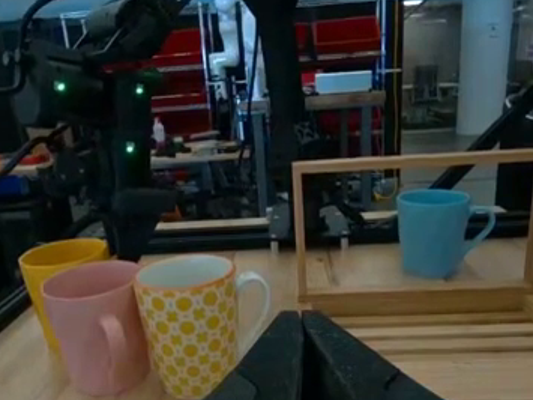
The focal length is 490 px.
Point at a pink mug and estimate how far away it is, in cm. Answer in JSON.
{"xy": [107, 363], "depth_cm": 41.2}
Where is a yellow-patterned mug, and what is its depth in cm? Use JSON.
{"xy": [201, 333], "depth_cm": 38.3}
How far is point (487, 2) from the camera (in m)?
4.209
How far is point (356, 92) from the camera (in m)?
2.888
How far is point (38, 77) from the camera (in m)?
0.423
